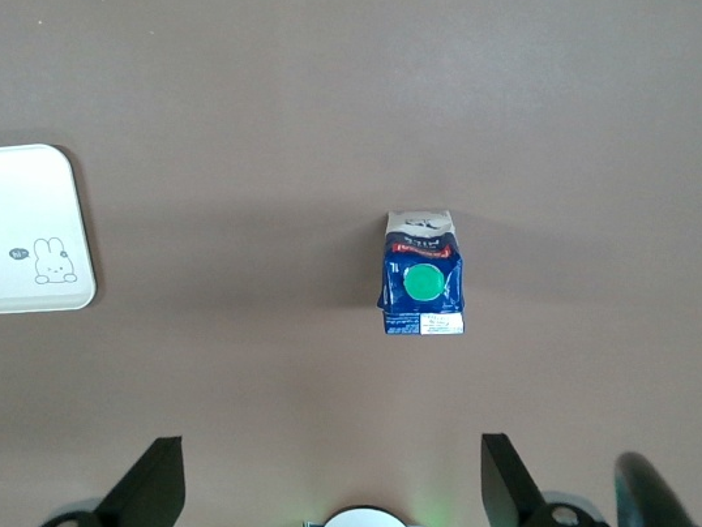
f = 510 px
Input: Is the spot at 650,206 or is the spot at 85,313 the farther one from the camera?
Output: The spot at 85,313
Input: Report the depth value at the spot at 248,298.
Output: 672 mm
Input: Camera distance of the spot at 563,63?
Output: 564 mm
